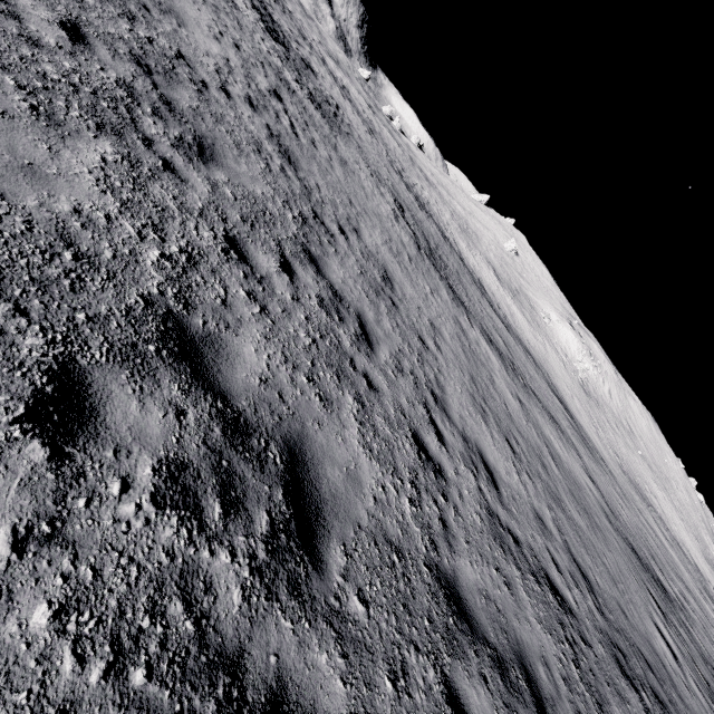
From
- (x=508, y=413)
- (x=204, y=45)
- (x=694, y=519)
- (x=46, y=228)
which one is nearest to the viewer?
(x=46, y=228)

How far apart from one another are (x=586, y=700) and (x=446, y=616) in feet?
11.7

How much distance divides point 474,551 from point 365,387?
2.88 metres

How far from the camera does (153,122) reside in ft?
16.9

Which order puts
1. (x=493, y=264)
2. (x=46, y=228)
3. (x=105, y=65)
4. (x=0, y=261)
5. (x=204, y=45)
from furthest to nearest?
(x=493, y=264)
(x=204, y=45)
(x=105, y=65)
(x=46, y=228)
(x=0, y=261)

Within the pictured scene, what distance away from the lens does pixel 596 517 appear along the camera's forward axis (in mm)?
14445

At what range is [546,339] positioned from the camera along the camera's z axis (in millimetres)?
48781

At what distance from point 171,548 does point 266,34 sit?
80.0 ft

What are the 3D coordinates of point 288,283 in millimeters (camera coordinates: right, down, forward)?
(-1062, -1131, 5527)

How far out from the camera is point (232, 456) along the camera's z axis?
2928mm

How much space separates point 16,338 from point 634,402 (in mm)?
83361

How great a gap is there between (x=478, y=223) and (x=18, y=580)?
78568 mm

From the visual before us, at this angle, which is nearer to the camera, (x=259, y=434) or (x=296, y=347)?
(x=259, y=434)

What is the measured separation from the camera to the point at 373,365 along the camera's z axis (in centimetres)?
625

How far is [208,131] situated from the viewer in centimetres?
648

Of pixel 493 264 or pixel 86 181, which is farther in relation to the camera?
pixel 493 264

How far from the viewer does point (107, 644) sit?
67.3 inches

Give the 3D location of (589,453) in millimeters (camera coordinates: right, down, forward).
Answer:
(17012, 7058, 26109)

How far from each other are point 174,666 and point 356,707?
4.61 ft

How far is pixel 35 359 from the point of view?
220 cm

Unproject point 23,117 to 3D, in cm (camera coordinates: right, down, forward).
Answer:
(-311, -224, 334)

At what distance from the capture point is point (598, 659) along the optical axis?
646 cm

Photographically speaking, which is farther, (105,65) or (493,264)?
(493,264)
